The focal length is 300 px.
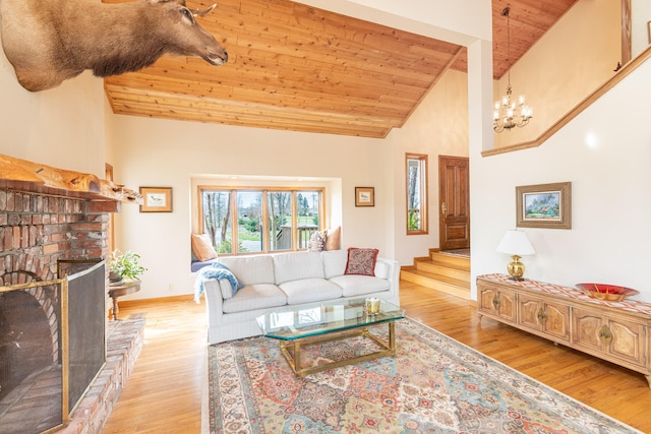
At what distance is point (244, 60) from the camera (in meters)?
4.04

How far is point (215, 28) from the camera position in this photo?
3598 millimetres

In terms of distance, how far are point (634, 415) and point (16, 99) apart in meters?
3.99

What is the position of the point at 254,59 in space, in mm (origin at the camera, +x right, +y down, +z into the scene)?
(-967, -2157, 4066)

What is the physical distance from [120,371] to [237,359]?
3.00ft

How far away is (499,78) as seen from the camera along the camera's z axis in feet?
21.8

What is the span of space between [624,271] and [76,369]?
4163 mm

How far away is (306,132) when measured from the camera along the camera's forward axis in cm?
556

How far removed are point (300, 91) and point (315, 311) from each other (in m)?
3.43

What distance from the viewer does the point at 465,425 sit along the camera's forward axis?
184 cm

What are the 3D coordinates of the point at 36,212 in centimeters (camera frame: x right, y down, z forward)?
(-165, -2, 169)

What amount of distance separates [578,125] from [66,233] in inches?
182

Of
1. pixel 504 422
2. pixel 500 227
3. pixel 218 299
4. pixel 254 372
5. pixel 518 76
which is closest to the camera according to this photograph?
pixel 504 422

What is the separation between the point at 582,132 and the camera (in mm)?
2971

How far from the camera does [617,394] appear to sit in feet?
7.06

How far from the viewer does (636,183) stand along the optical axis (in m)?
2.59

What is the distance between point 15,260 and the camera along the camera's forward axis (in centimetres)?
148

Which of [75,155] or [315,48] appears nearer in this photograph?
[75,155]

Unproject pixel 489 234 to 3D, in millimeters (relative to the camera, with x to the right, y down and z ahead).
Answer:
(2199, 231, 3979)

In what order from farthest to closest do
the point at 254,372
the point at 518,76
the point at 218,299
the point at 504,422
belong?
the point at 518,76, the point at 218,299, the point at 254,372, the point at 504,422

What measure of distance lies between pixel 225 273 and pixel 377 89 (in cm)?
392

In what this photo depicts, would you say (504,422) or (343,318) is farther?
(343,318)
